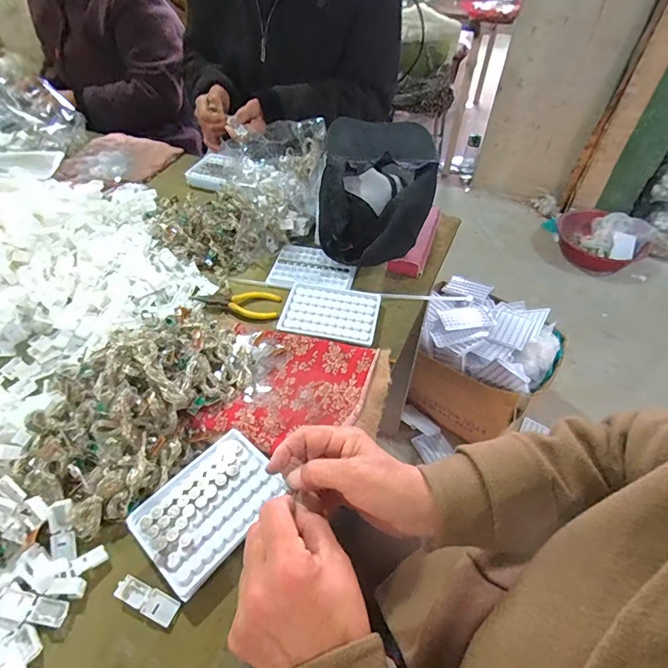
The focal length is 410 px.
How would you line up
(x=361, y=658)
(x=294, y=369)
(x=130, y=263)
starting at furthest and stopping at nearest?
(x=130, y=263), (x=294, y=369), (x=361, y=658)

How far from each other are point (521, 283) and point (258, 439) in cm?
145.8

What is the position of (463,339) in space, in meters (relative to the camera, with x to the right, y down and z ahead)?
(0.322, 0.014, 1.016)

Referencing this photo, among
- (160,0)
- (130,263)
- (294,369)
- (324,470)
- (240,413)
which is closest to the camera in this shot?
(324,470)

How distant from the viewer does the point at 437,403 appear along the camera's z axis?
1150mm

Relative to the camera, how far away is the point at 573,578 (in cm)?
24.8

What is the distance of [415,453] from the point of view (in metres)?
1.149

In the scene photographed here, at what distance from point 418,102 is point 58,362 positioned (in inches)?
72.03

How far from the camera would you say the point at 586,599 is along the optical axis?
236 mm

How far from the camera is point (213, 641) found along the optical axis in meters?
0.336

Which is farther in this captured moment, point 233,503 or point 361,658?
point 233,503

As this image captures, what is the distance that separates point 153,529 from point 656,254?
197.0cm

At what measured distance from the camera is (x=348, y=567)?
0.285 meters

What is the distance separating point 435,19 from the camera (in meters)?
1.609

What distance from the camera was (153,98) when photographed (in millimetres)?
1131

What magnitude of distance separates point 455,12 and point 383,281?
1720 millimetres

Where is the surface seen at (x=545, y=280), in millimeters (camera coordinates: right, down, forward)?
(830, -210, 1609)

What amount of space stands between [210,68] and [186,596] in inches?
40.85

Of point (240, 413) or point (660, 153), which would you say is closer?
point (240, 413)

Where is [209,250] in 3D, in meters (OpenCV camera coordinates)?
(-0.197, -0.132, 0.646)

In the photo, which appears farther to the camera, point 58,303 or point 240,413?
point 58,303

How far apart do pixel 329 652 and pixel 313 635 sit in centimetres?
1.3

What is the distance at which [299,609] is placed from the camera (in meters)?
0.247
